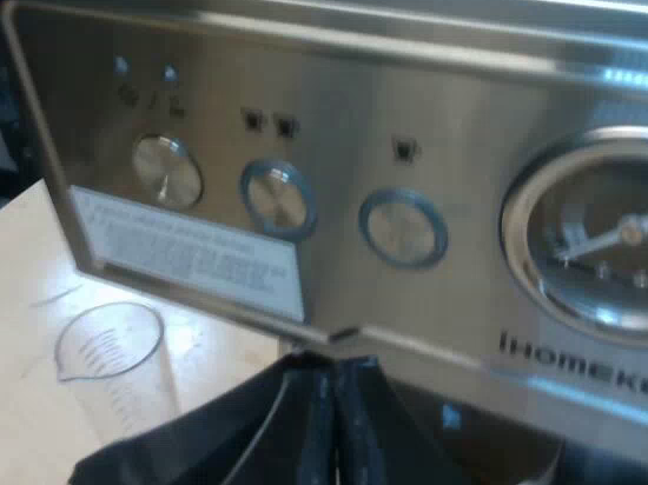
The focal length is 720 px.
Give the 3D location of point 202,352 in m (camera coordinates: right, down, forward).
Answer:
(-0.084, 0.076, 0.496)

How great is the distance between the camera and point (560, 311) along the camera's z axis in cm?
14.6

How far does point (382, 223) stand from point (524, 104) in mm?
42

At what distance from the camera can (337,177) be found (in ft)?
0.498

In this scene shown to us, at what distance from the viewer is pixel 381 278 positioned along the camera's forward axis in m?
0.163

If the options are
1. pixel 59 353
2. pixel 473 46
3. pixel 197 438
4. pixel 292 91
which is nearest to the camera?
pixel 473 46

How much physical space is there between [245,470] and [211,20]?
0.095m

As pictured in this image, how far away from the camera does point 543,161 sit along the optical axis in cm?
12.8

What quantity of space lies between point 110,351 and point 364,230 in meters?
0.259

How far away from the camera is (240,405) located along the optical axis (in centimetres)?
21.3

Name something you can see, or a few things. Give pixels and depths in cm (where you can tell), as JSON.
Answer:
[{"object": "clear measuring glass", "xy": [108, 347]}, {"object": "wooden table", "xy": [2, 312], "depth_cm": 54.1}, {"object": "steel panel", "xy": [415, 111], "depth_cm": 13.4}]

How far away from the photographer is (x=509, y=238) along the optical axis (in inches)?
5.56

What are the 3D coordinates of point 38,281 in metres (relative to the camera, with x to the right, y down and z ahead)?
(-0.223, 0.031, 0.567)

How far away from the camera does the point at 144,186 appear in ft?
0.598

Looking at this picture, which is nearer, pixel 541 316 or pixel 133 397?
pixel 541 316

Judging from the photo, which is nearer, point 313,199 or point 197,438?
point 313,199

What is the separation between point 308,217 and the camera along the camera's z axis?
0.532 feet

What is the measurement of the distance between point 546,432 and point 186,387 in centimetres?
33.8
